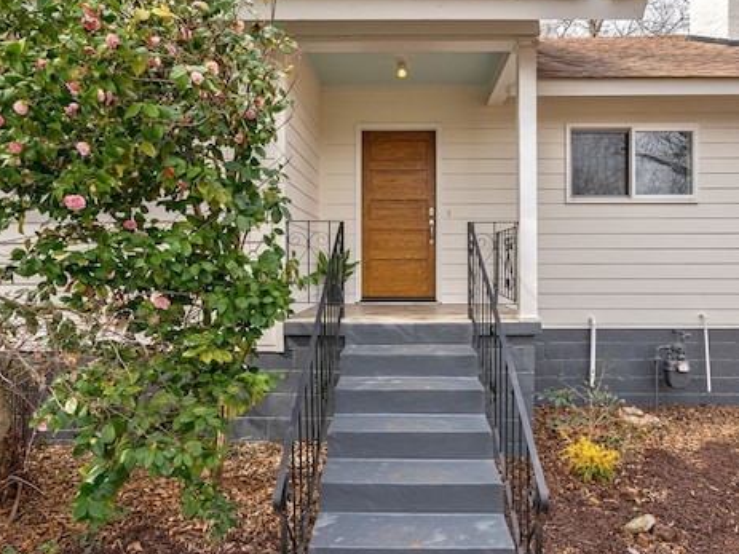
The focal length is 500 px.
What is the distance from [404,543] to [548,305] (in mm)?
3420

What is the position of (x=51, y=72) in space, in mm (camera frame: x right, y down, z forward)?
(-1349, -874, 2238)

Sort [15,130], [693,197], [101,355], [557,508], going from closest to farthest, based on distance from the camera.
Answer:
[15,130], [101,355], [557,508], [693,197]

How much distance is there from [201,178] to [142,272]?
1.80 ft

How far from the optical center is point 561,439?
4208mm

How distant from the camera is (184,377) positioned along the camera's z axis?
276 centimetres

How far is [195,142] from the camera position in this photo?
116 inches

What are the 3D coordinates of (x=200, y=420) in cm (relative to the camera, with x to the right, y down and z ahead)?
(-82, 70, 255)

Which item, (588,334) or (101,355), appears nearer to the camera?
(101,355)

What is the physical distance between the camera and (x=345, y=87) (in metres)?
5.73

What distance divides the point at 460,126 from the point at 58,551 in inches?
198

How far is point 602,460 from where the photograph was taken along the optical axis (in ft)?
11.3

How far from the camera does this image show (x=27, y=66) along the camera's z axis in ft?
7.52

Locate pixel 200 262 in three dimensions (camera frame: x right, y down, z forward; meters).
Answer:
(-0.86, -0.08, 2.65)

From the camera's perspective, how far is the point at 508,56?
4.43 metres

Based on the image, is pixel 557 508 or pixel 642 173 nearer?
pixel 557 508

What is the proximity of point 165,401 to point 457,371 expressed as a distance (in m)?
2.00

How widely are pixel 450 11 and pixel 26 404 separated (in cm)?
397

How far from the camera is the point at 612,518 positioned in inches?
122

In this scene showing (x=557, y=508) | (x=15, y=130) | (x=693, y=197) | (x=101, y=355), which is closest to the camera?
(x=15, y=130)

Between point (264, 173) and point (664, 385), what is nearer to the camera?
point (264, 173)

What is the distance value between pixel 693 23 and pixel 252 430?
7451 mm

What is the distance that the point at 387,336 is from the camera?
404 centimetres
